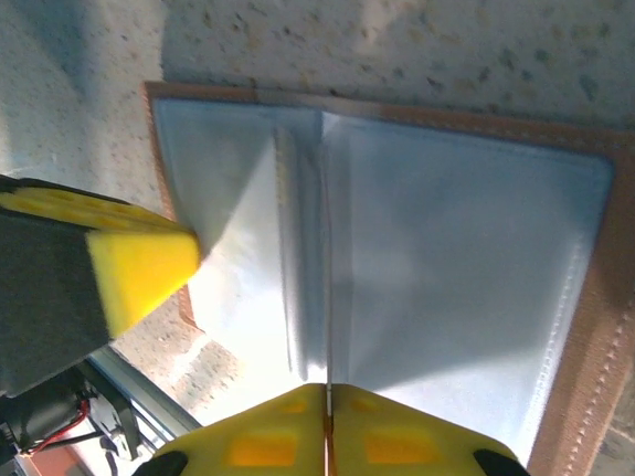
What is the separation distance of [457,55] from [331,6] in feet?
0.111

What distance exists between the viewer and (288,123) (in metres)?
0.114

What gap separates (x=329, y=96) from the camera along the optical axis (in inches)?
4.36

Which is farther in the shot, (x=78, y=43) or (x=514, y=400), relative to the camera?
(x=78, y=43)

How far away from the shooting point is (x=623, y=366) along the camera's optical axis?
0.082m

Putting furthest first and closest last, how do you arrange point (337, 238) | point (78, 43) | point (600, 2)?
point (78, 43) → point (337, 238) → point (600, 2)

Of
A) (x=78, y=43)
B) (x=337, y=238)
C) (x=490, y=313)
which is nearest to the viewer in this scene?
(x=490, y=313)

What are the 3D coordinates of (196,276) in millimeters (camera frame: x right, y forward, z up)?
(-48, 170, -15)

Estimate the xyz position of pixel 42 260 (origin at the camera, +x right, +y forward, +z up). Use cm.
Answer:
(-7.8, 12.2, -0.6)

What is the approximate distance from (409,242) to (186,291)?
0.381 ft

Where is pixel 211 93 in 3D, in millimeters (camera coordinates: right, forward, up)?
(-34, 140, 46)

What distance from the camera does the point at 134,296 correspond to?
135 millimetres

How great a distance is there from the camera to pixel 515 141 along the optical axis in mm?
83

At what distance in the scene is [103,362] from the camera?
34.9 centimetres

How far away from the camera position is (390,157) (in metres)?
0.100

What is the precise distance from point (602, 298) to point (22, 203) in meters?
0.154

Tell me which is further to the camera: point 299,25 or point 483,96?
point 299,25

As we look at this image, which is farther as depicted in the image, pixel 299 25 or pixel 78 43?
pixel 78 43

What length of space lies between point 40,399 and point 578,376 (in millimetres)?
412

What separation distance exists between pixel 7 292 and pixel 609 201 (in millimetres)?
148

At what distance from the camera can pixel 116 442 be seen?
1.230 ft

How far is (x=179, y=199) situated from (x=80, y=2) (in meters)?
0.093

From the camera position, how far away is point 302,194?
0.119 meters
